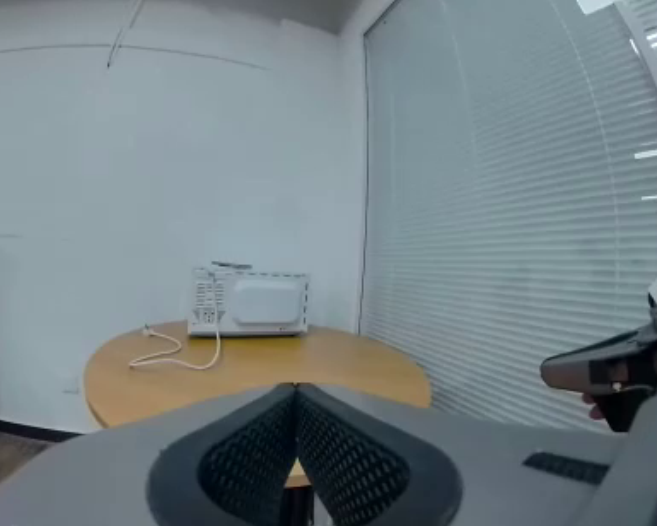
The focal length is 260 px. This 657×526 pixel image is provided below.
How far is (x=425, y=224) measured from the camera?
854 millimetres

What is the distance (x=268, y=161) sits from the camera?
3.679 feet

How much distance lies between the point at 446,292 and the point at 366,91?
100.2 centimetres

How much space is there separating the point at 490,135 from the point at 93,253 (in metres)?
1.47

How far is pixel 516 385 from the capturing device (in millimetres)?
554

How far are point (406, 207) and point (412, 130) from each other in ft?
0.97

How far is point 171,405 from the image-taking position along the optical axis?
366mm

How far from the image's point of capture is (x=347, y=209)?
1221mm

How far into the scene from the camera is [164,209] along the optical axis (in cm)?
93.2

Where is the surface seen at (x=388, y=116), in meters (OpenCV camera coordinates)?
(0.264, -0.615, 1.007)

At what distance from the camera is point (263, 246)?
1.12 meters

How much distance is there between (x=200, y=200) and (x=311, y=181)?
0.53 meters

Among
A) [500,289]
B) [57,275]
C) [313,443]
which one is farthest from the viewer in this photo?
[57,275]

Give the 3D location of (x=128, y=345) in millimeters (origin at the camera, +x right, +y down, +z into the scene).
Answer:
(-555, 240, 581)

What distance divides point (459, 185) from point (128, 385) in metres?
0.99

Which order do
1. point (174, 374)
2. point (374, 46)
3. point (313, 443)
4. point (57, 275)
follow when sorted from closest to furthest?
point (313, 443) < point (174, 374) < point (57, 275) < point (374, 46)

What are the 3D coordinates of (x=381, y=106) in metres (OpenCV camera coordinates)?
(0.249, -0.691, 1.046)

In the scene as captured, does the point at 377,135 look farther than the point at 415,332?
Yes

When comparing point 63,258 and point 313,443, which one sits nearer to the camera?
point 313,443

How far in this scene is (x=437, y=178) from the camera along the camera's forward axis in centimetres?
80.8

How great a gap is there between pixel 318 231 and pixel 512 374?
94.5 centimetres

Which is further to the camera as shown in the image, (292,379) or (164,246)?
(164,246)

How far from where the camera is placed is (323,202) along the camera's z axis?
1238 mm
